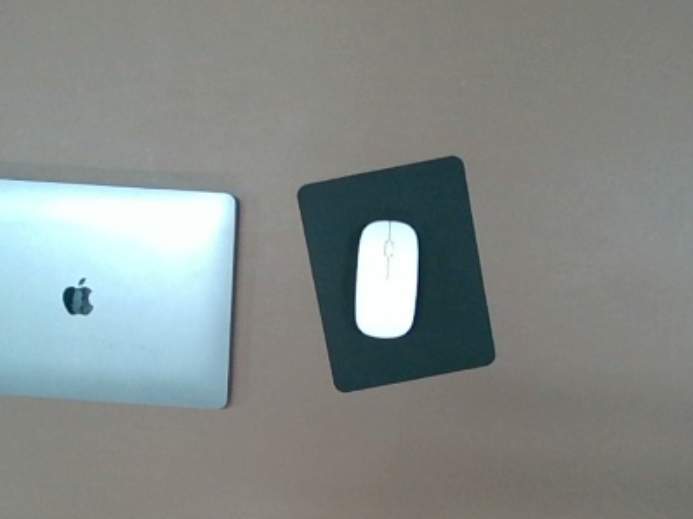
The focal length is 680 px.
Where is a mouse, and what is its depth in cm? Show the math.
Pixel: (386, 276)
Edge pixels: (384, 338), (389, 221)
Size in the image = sqrt((389 - 384)^2 + (338 - 221)^2) = 117 px
True size: about 11.1 cm
Distance from the camera = focal length * true size / size in the image = 680 * 11.1 / 117 = 64.5 cm
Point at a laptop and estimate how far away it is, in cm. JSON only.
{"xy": [79, 292], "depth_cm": 65.7}
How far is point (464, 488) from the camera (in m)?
0.692
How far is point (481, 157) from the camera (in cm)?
65.2
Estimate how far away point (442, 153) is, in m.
0.651
